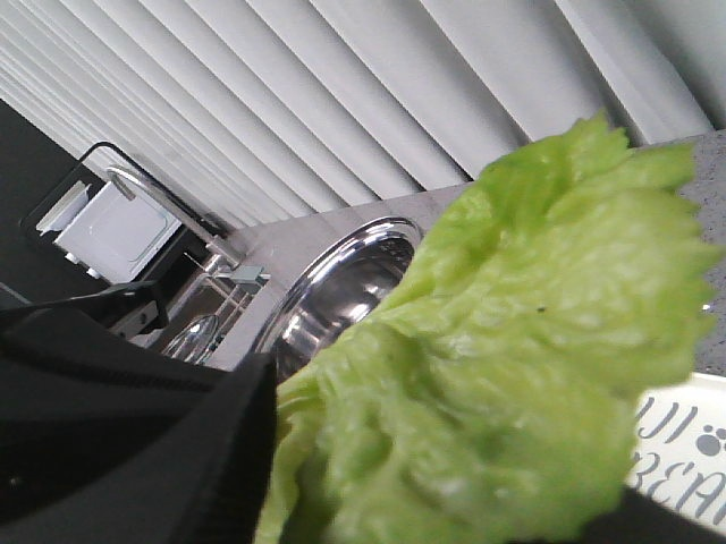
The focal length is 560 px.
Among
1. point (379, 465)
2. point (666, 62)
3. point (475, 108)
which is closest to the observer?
point (379, 465)

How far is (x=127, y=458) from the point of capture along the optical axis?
5.51 inches

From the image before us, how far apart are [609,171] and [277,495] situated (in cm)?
8.3

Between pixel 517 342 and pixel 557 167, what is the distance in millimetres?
46

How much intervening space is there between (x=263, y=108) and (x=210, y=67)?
115 millimetres

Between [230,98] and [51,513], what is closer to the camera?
[51,513]

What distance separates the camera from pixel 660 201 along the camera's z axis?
90 mm

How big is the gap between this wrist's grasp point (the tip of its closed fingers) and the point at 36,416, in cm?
7.4

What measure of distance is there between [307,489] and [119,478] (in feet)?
0.096

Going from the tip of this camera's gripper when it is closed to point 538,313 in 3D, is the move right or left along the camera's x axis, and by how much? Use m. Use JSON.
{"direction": "right", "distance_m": 0.028}

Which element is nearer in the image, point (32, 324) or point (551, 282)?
point (551, 282)

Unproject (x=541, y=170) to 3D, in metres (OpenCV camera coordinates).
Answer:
(0.038, -0.018, 0.118)

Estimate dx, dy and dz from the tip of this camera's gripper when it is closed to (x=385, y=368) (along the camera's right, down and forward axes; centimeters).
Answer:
(0.4, -1.1, -2.5)

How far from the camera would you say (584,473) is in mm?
69

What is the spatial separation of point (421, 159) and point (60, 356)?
74.7 centimetres

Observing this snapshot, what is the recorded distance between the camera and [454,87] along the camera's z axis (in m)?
0.699

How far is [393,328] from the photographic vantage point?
0.104 meters

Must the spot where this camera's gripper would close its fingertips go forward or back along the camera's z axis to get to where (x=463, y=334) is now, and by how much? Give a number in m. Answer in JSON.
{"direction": "back", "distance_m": 0.023}

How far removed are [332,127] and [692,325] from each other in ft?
2.920

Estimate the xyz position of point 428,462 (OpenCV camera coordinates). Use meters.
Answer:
(0.009, 0.029, 0.078)

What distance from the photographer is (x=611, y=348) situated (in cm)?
8.0

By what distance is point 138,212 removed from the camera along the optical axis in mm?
1690

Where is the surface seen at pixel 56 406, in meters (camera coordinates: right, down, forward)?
(-0.071, 0.035, 0.131)

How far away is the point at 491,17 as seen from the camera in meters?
0.571

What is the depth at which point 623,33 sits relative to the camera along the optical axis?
500 mm

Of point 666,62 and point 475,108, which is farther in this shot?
point 475,108

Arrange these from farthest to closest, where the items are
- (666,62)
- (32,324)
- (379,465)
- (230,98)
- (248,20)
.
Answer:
(230,98) → (248,20) → (666,62) → (32,324) → (379,465)
